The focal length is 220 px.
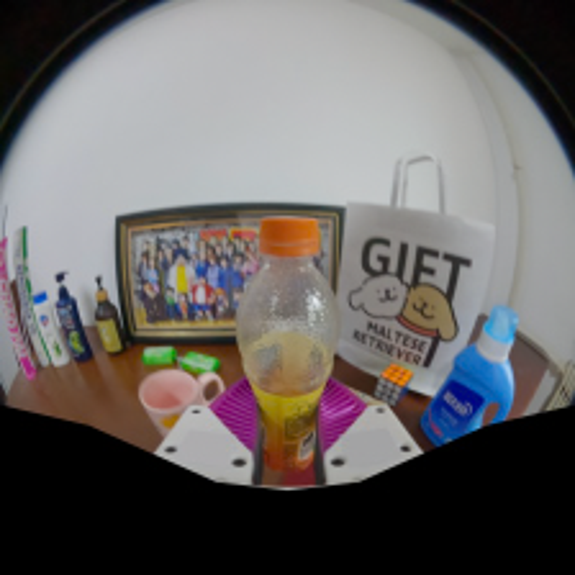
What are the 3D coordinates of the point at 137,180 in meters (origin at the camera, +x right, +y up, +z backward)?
(-0.440, 0.306, -0.483)

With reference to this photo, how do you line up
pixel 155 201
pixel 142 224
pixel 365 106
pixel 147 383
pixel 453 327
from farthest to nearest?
pixel 365 106, pixel 155 201, pixel 142 224, pixel 453 327, pixel 147 383

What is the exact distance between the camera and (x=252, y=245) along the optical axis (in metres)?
0.545

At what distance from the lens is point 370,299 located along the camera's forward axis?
43.0cm

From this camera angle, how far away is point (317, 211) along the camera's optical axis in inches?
21.53

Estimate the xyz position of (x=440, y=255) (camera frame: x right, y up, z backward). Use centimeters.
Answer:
(25.5, 5.2, -31.2)

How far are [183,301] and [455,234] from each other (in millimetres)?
604

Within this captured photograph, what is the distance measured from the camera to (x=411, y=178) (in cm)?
65.4

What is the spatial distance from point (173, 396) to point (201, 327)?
0.256 metres

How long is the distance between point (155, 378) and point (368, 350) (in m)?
0.414

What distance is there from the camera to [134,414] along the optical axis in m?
0.285

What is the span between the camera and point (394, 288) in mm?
390

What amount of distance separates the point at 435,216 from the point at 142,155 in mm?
745

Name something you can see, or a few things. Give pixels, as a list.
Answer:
- orange-capped bottle (286,329)
- table (103,406)

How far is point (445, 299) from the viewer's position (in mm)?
318

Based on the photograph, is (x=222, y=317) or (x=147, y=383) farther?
(x=222, y=317)

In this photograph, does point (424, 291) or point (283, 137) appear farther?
point (283, 137)

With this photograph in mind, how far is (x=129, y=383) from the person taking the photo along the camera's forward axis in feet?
1.182
